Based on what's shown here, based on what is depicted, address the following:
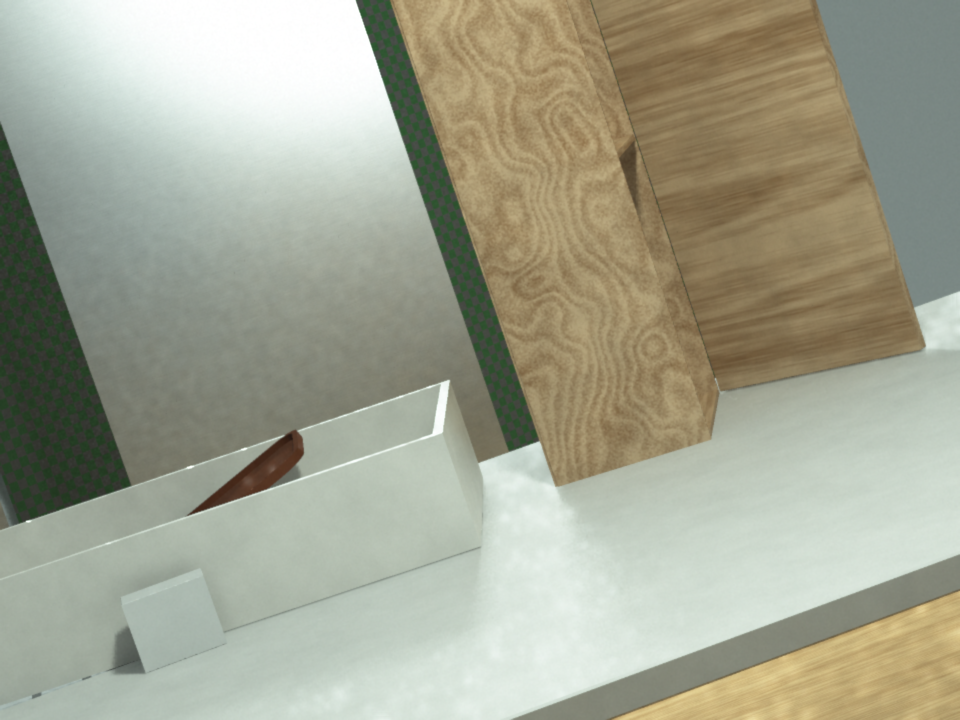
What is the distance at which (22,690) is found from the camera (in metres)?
2.453

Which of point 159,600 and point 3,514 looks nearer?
point 159,600

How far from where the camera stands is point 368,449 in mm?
2816

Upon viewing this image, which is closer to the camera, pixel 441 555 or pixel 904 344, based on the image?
pixel 441 555

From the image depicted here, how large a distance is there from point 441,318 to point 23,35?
92.5 cm

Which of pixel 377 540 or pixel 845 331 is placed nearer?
pixel 377 540

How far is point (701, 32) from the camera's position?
2.731 m

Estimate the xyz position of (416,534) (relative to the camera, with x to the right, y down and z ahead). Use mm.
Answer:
(-63, 173, 2431)

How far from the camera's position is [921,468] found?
2122mm

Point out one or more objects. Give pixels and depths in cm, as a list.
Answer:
- box (173, 620): 237.5 cm

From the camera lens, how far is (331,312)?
4.576 metres

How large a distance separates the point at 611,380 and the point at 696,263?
0.290 meters

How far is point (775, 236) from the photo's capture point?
275.2cm

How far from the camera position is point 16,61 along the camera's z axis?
446.9 centimetres

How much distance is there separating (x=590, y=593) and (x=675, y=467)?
0.449m

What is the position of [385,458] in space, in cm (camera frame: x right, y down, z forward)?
(-9.3, 9.7, 242.2)

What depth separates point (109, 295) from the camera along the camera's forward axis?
4.523 m

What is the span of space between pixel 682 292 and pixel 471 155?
388 millimetres
